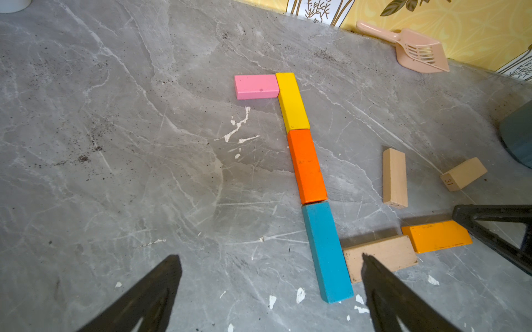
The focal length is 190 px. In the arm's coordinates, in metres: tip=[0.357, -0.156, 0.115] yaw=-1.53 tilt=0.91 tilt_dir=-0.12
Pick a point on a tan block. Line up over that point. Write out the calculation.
Tan block: pixel (464, 173)
Going straight down, the gripper lands at: (245, 258)
Error right in the image ≈ 0.316 m
Error up in the image ≈ 0.105 m
Image right, in the arm's axes = (cos(yaw), sin(yaw)) = (cos(-1.53), sin(-1.53)) = (0.041, -0.999)
Image up, in the arm's axes = (-sin(yaw), cos(yaw)) = (0.999, 0.041)
Move = error right * image right + error up * image up = 0.316 * (0.041, -0.999) + 0.105 * (0.999, 0.041) = (0.118, -0.311) m
New position = tip + move = (0.357, -0.156) + (0.118, -0.311) = (0.475, -0.467) m
Length of the move = sqrt(0.118^2 + (-0.311)^2) = 0.333 m
Already lined up (within 0.02 m)? 0.333 >= 0.02, so no
